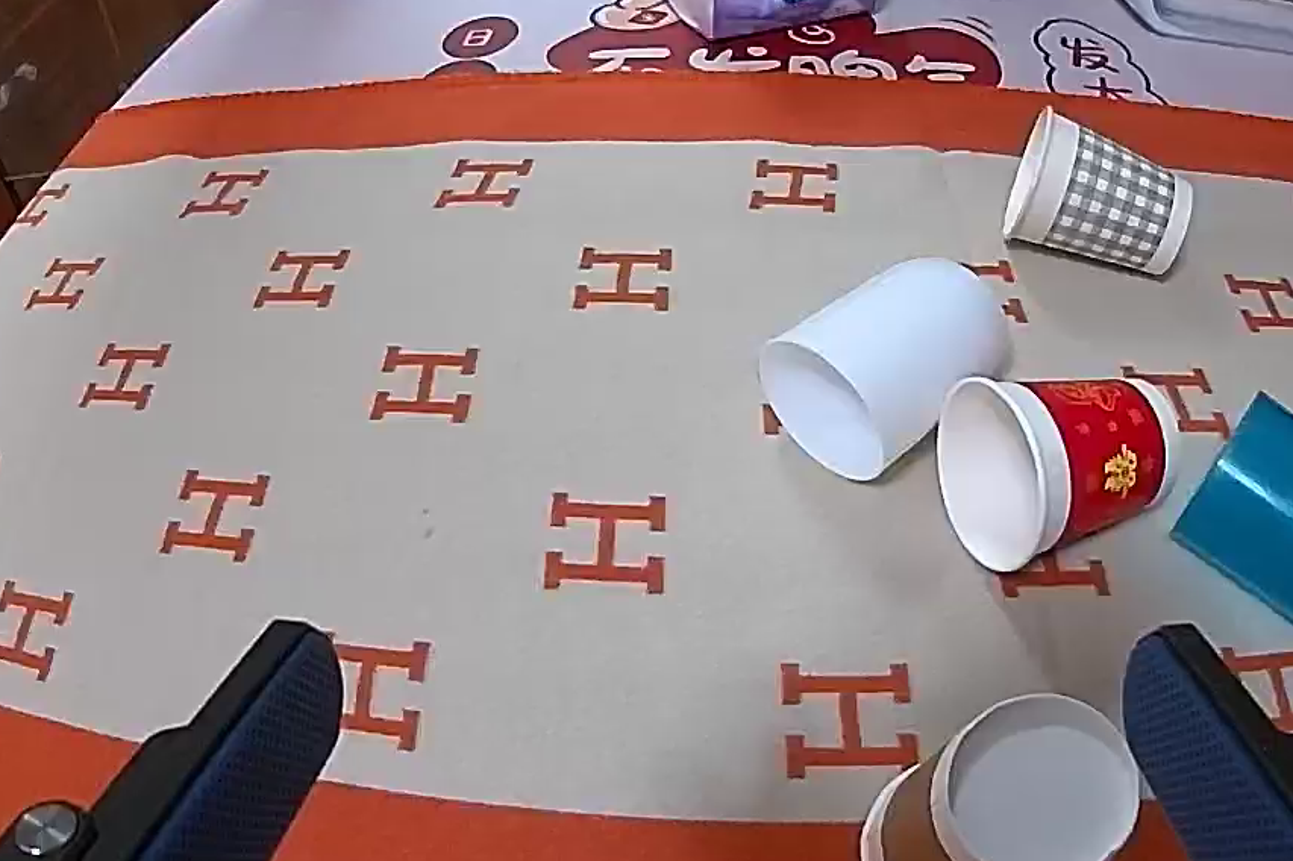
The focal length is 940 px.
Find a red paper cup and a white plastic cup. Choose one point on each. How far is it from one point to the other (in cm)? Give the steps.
Red paper cup: pixel (1042, 466), depth ≈ 29.6 cm
White plastic cup: pixel (857, 384), depth ≈ 33.3 cm
Gap in the image plane ≈ 6.3 cm
Depth gap = 33.3 - 29.6 = 3.7 cm
Distance = sqrt(gap in the image plane^2 + depth gap^2) = sqrt(6.3^2 + 3.7^2) = 7.3 cm
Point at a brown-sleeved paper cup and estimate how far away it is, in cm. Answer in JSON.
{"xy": [983, 842], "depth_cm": 20.1}
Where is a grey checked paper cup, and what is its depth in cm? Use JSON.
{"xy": [1084, 191], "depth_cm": 41.9}
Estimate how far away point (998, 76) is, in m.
0.59
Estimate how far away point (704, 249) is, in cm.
46.5
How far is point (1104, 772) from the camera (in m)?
0.21
